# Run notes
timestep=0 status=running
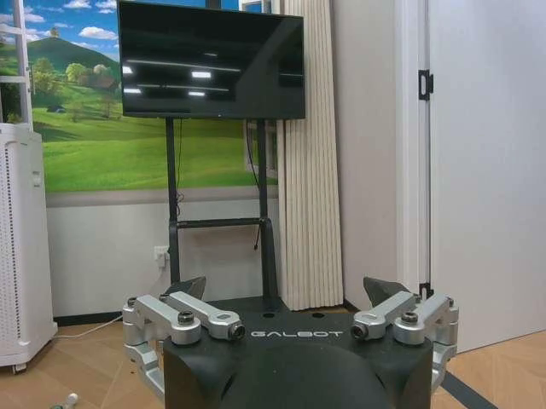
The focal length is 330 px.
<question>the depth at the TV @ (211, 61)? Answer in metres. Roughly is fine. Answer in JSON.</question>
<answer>{"estimate_m": 1.7}</answer>
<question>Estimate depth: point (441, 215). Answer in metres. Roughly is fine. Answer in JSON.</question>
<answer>{"estimate_m": 1.4}</answer>
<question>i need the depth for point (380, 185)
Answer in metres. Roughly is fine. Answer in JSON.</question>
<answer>{"estimate_m": 1.6}</answer>
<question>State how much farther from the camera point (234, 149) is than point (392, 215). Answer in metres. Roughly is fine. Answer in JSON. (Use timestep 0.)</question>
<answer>{"estimate_m": 0.5}</answer>
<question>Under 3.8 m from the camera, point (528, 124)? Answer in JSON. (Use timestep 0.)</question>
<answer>{"estimate": true}</answer>
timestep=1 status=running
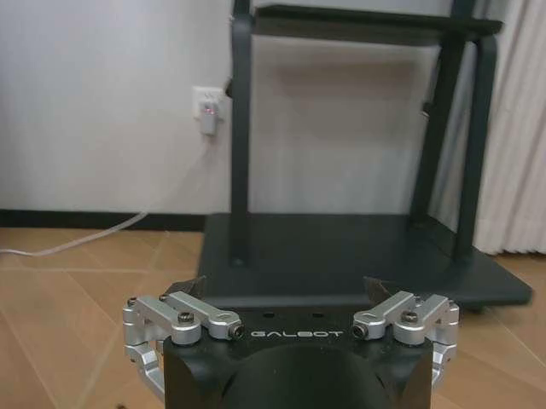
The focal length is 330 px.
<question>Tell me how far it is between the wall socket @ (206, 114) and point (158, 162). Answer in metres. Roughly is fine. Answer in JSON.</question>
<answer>{"estimate_m": 0.2}</answer>
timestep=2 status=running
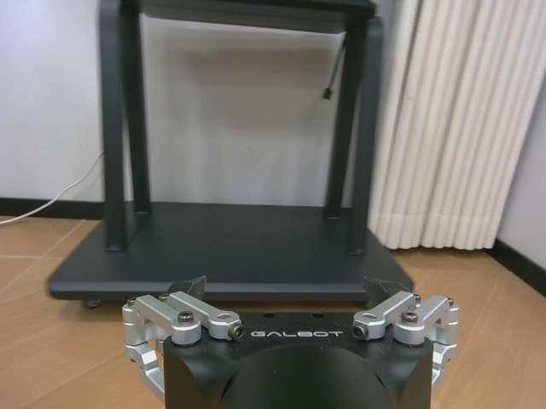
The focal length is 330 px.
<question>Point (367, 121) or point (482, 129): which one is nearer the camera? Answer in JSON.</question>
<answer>{"estimate": "point (367, 121)"}</answer>
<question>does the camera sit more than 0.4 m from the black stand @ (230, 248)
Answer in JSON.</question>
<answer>{"estimate": true}</answer>
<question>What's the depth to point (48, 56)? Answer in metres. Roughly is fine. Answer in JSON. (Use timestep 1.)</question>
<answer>{"estimate_m": 0.8}</answer>
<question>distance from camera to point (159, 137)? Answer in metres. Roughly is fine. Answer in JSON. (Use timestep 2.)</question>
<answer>{"estimate_m": 0.9}</answer>
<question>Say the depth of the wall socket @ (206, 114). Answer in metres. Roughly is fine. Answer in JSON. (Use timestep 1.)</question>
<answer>{"estimate_m": 0.9}</answer>
